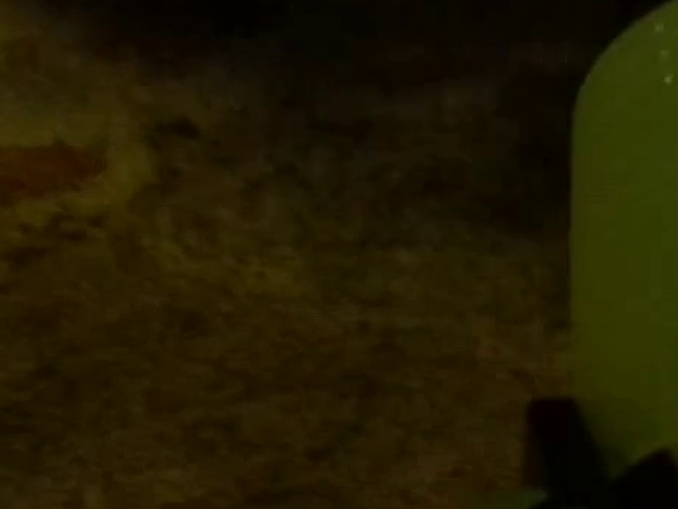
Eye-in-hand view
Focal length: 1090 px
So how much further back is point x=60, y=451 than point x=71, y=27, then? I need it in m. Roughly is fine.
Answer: 0.10 metres.
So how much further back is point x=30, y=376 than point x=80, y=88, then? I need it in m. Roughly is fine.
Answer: 0.08 metres.
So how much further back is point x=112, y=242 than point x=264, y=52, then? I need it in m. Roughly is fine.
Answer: 0.06 metres.
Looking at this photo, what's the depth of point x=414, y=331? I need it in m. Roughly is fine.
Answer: Looks like 0.33 metres.
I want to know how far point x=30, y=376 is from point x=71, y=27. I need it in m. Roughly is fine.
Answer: Roughly 0.15 metres in a straight line.
